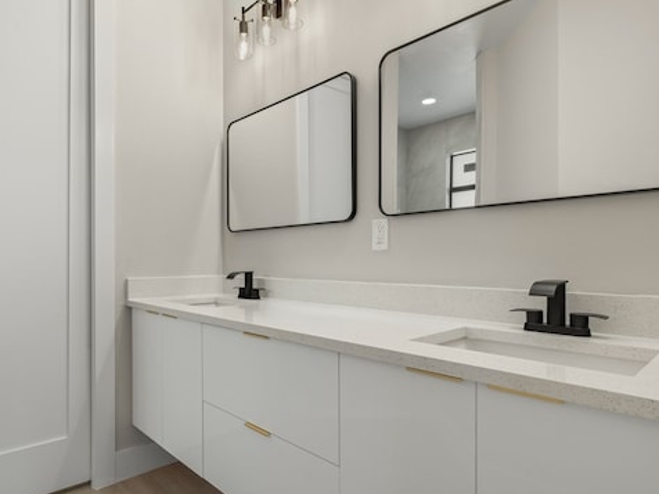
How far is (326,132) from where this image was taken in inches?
74.3

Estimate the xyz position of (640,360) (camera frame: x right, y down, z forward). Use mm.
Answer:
(687, 255, 1055)

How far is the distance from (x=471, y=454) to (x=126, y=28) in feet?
7.16

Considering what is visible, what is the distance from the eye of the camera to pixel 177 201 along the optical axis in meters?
2.18

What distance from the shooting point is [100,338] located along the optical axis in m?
1.89

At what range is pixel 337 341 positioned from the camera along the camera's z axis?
107 cm

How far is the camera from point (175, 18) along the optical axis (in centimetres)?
220

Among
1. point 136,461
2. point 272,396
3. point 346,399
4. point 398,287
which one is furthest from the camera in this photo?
point 136,461

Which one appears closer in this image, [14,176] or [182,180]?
[14,176]

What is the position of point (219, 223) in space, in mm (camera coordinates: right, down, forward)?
(-602, -126, 2379)

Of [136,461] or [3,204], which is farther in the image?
[136,461]

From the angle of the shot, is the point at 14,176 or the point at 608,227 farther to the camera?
the point at 14,176

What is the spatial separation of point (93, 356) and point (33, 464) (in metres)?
0.48

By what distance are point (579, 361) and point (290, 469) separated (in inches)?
30.8

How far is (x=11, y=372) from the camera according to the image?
5.48ft

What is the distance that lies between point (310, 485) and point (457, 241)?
868 mm

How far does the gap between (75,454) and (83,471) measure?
0.09 metres

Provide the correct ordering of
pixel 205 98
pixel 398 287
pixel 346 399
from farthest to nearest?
1. pixel 205 98
2. pixel 398 287
3. pixel 346 399

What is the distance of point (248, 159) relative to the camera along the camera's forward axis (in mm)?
2229

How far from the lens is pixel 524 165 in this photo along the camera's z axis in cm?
135

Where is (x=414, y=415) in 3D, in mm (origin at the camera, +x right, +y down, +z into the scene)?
(174, 353, 939)

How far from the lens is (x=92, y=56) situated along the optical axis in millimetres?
1922

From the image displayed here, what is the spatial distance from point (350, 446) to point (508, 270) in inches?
28.1
